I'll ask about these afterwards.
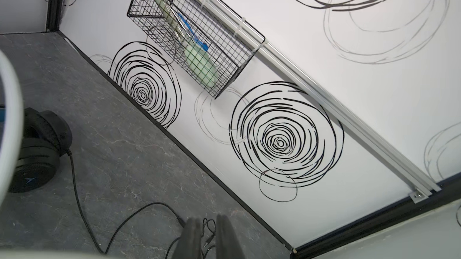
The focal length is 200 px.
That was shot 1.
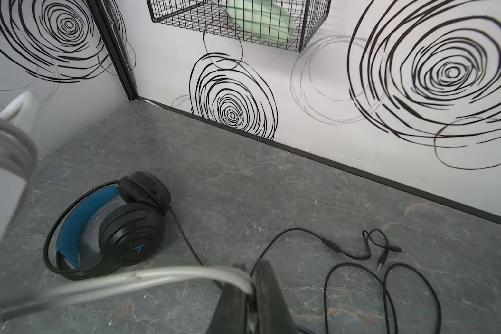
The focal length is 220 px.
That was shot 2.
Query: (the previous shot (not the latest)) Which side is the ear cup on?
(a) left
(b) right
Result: a
